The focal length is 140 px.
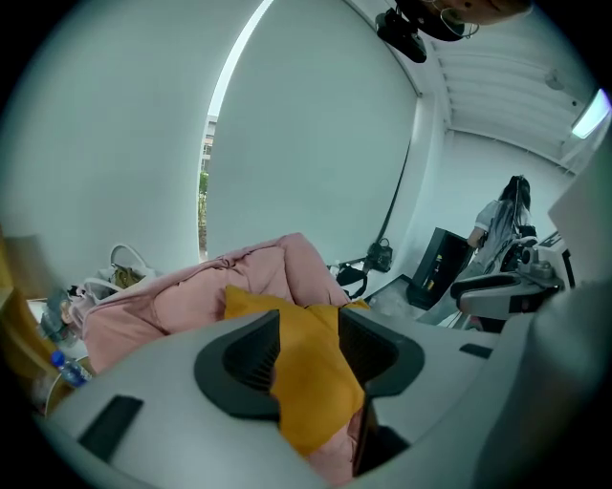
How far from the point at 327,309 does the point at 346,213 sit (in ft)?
2.68

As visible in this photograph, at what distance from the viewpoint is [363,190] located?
3.417 feet

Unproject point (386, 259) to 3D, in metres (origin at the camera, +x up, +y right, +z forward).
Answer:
(-0.191, 0.853, 1.433)

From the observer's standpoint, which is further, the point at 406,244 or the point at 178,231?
the point at 406,244

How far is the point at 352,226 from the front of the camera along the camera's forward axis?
3.760 feet

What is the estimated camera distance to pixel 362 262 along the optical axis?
5.075 ft

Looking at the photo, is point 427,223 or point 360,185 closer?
point 360,185

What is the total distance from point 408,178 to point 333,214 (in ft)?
3.69

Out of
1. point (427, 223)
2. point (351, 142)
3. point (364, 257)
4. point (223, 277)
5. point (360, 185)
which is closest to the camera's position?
point (223, 277)

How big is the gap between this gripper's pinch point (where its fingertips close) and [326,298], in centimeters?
42.1

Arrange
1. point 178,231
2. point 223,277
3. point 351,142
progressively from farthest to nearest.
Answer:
point 351,142, point 178,231, point 223,277

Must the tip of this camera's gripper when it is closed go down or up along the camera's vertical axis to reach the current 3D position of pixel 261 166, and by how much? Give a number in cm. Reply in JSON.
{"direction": "up", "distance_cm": 36.4}

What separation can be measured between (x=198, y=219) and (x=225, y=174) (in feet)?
0.75

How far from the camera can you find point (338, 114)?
24.42 inches

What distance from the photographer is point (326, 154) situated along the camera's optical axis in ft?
2.30

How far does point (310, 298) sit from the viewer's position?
0.48m

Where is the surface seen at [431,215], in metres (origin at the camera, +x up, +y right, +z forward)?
(0.429, 2.016, 1.897)

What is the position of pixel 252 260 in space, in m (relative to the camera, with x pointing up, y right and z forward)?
(-0.048, -0.141, 0.355)

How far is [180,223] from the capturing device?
47.7cm

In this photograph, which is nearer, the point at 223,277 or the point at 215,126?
the point at 223,277

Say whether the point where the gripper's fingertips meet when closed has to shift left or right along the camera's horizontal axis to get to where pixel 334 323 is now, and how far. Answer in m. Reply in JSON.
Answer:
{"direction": "right", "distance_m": 0.053}

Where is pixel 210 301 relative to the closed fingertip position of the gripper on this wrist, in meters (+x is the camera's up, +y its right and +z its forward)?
(-0.056, -0.185, 0.112)

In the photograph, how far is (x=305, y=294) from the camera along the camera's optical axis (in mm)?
485

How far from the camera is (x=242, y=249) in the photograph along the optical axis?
1.179ft

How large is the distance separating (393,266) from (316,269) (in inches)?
60.30

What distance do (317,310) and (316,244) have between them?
664 mm

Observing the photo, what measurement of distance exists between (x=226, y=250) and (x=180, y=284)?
41.6cm
